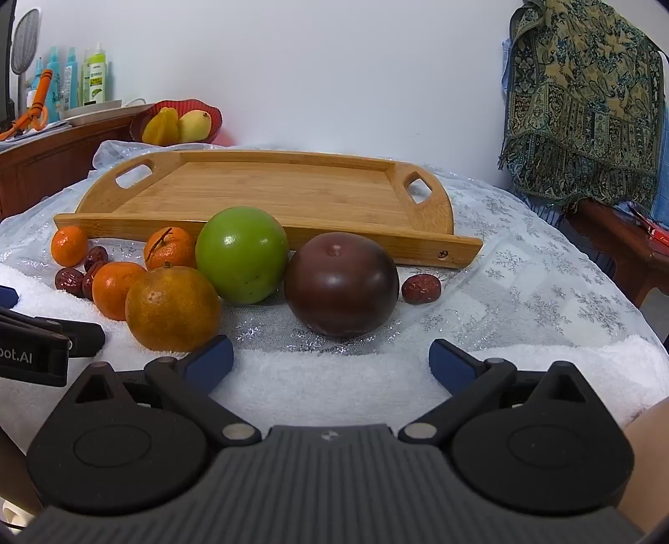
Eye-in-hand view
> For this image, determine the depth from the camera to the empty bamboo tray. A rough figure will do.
Depth: 320 mm.
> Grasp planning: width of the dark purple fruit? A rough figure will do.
63 mm or so.
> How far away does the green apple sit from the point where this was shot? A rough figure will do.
Depth: 163 mm.
